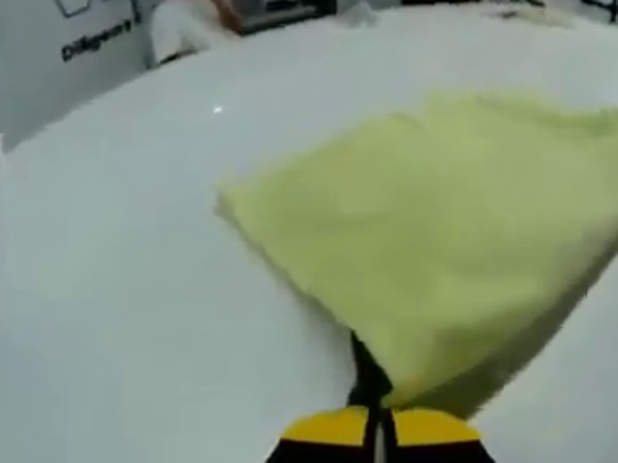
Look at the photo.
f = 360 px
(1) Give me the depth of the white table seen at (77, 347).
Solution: 188 millimetres
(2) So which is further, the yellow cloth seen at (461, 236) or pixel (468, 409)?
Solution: the yellow cloth seen at (461, 236)
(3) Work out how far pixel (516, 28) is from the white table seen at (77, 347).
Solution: 1053 millimetres
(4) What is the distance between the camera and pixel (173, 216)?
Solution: 272 millimetres
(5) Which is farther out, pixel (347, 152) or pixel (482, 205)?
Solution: pixel (347, 152)
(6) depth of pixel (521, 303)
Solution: 147 millimetres
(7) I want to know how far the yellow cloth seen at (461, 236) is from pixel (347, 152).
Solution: 125 millimetres
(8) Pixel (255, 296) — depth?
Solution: 193 millimetres
